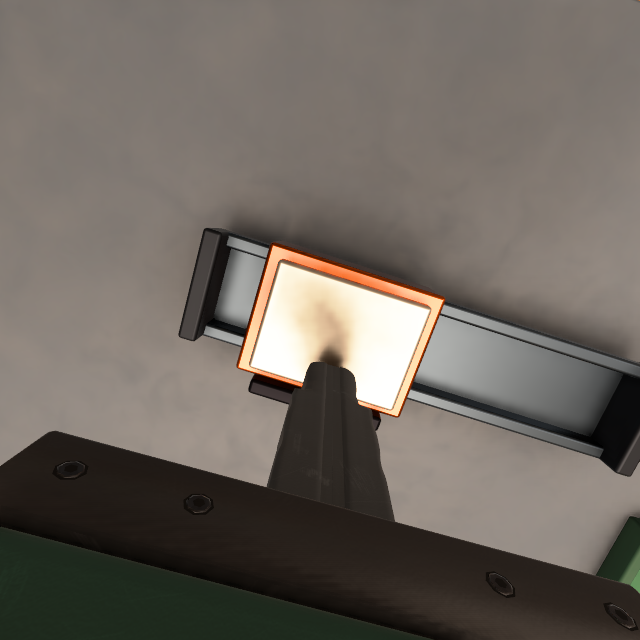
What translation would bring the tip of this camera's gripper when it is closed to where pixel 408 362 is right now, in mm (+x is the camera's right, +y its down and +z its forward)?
(40, -11, 8)

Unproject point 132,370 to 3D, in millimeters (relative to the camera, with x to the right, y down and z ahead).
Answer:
(-122, 33, 257)

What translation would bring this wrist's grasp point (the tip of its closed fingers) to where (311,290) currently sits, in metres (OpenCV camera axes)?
(-0.007, -0.046, 0.002)

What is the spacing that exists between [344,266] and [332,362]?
1.85 inches

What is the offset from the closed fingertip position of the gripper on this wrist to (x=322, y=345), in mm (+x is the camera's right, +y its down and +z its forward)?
(-2, -20, 8)

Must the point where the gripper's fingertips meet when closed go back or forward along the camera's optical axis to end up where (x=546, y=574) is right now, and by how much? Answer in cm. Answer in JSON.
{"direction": "back", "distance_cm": 11.4}

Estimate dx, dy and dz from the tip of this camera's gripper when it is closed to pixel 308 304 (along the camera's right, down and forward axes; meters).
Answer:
(-0.008, -0.039, 0.003)

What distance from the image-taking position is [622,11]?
0.203m

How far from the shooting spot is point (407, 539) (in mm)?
68

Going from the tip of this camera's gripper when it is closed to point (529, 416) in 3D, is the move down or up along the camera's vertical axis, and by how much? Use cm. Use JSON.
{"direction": "down", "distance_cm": 2.7}

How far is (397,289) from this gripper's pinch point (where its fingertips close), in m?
0.059

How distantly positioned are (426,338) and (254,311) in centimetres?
8.7

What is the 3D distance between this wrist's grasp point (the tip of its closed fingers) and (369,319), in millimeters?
38

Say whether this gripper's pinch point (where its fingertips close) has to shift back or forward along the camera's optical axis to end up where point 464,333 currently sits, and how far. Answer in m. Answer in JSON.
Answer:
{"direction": "forward", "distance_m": 0.048}

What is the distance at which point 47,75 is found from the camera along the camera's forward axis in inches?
8.65

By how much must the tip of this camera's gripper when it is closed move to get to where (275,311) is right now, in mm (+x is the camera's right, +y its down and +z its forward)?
(-24, -36, 5)

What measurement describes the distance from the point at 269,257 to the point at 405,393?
9.7cm

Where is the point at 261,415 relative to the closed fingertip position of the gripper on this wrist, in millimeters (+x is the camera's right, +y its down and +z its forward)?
(-41, 31, 77)

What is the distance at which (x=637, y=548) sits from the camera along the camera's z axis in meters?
0.254

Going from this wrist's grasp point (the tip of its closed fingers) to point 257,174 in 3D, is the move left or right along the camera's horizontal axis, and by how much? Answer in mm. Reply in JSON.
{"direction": "left", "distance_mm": 39}
